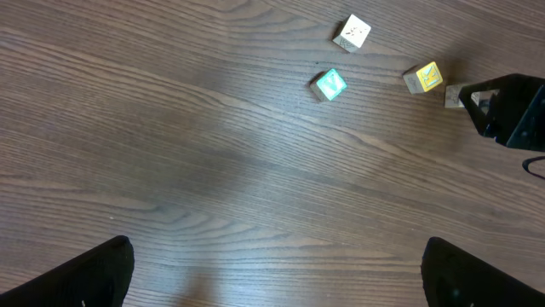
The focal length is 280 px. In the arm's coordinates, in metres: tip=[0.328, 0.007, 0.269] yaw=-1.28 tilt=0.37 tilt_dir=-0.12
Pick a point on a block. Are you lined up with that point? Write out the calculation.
Block: pixel (352, 32)
Going straight down, the gripper lands at: (240, 155)
Offset right in the image ≈ 0.135 m
Offset up in the image ≈ 0.154 m
Image right, in the arm's axes = (cos(yaw), sin(yaw)) = (cos(-1.28), sin(-1.28)) = (0.287, -0.958)
Image up, in the arm's axes = (-sin(yaw), cos(yaw)) = (0.958, 0.287)
Move = offset right * image right + offset up * image up = 0.135 * (0.287, -0.958) + 0.154 * (0.958, 0.287) = (0.186, -0.085) m
Target = tip + move = (0.328, 0.007) + (0.186, -0.085) = (0.514, -0.078) m
Length of the move = sqrt(0.186^2 + (-0.085)^2) = 0.205 m
Lined up (within 0.02 m)? 0.205 >= 0.02, so no
